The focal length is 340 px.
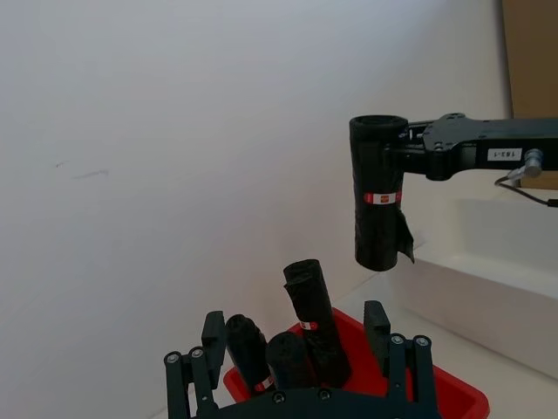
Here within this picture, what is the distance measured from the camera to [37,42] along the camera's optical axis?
386mm

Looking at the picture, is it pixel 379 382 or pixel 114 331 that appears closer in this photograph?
pixel 379 382

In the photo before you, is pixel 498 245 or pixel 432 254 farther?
pixel 432 254

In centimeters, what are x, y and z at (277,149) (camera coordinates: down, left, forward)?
(-8.5, 0.5, 53.8)

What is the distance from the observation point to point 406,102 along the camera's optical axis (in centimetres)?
65.5

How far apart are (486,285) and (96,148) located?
0.482m

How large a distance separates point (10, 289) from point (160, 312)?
0.578 feet

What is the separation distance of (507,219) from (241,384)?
0.456 meters

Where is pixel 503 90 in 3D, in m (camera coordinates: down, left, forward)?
(-0.265, -0.518, 0.791)

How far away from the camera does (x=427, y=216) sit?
59.4 centimetres

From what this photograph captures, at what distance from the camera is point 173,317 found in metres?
0.485

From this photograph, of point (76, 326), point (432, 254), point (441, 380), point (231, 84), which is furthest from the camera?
point (432, 254)

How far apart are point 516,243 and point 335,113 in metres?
0.350

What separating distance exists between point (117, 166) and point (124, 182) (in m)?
0.022

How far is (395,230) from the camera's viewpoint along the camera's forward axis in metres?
0.350

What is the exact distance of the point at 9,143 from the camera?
38.2cm

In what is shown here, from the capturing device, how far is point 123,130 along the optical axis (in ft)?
1.429

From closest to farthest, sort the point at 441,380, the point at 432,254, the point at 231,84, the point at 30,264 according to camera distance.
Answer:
the point at 441,380 → the point at 30,264 → the point at 231,84 → the point at 432,254

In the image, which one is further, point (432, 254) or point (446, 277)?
point (432, 254)

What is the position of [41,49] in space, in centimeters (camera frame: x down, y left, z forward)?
(-17.7, 27.3, 38.8)

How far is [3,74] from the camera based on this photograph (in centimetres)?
37.4

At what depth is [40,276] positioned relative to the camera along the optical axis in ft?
1.330
